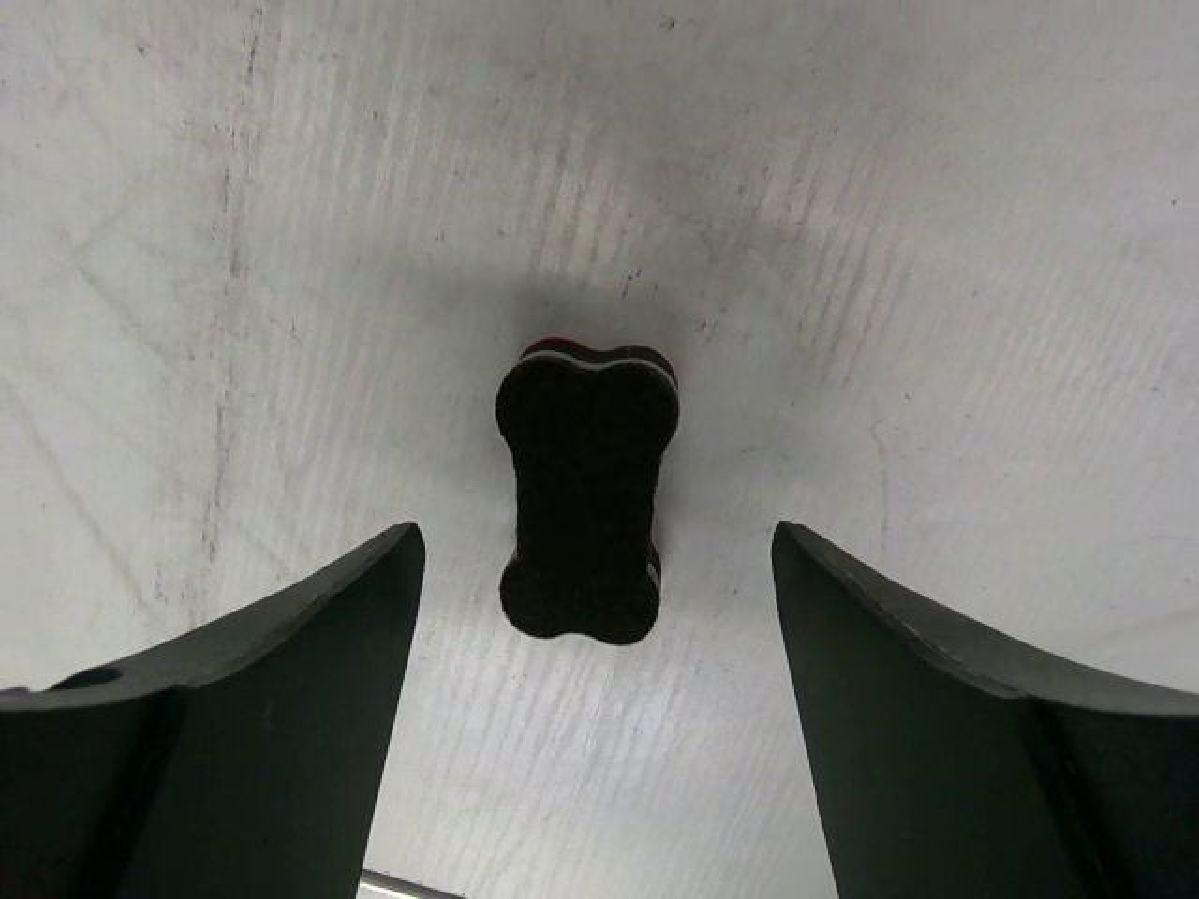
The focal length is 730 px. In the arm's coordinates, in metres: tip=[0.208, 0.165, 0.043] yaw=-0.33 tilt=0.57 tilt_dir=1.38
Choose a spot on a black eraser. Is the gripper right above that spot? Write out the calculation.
Black eraser: pixel (581, 491)
Going straight down, the gripper lands at: (603, 511)
Error right in the picture ≈ -0.005 m
Error up in the picture ≈ 0.005 m
Picture right, in the arm's axes = (cos(yaw), sin(yaw)) = (cos(-0.33), sin(-0.33)) = (0.946, -0.324)
Picture up, in the arm's axes = (-sin(yaw), cos(yaw)) = (0.324, 0.946)
Move = error right * picture right + error up * picture up = -0.005 * (0.946, -0.324) + 0.005 * (0.324, 0.946) = (-0.003, 0.006) m
New position = tip + move = (0.208, 0.165) + (-0.003, 0.006) = (0.205, 0.171) m
Distance to move = sqrt((-0.003)^2 + 0.006^2) = 0.007 m
Lined up (within 0.02 m)? 0.007 < 0.02, so yes
